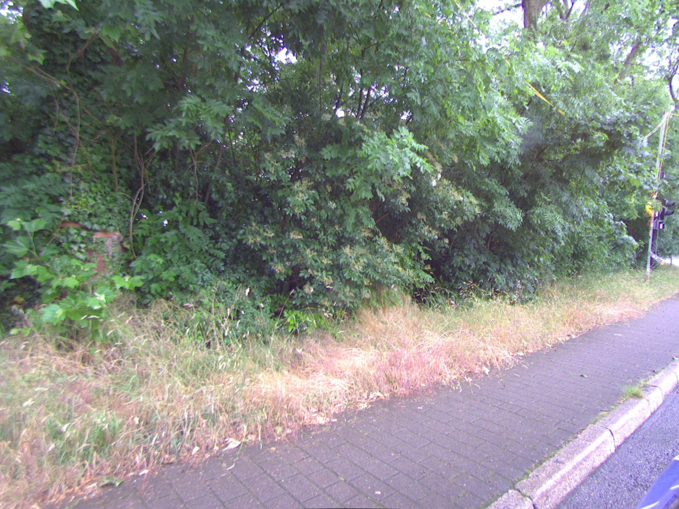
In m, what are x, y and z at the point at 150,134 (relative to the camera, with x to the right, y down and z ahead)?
(-1.58, -0.97, 3.56)

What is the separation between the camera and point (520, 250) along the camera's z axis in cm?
871

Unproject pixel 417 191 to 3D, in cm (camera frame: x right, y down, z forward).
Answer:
(115, -90, 616)

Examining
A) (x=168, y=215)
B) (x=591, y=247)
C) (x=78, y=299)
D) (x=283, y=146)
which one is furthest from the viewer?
(x=591, y=247)

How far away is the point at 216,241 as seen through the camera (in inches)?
191

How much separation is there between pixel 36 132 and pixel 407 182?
4091 mm

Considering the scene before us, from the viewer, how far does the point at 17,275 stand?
3.28 m

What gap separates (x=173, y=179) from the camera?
424 centimetres

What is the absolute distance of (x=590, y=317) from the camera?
24.2ft

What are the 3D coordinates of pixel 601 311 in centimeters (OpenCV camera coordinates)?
(485, 102, 768)

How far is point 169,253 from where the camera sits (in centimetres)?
434

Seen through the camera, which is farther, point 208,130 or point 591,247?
point 591,247

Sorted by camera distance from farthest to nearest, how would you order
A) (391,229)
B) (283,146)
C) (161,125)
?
(391,229) > (283,146) > (161,125)

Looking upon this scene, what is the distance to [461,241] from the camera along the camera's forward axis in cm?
772

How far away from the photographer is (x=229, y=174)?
15.4 feet

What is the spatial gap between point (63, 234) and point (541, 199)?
7.14 m

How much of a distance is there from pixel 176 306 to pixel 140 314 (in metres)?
0.34

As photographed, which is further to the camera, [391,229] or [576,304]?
[576,304]

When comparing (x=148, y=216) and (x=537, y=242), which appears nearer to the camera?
(x=148, y=216)

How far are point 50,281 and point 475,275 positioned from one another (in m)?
7.03

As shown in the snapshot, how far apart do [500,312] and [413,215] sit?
5.80 feet

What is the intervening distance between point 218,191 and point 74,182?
4.27 feet

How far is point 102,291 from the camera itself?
3391mm
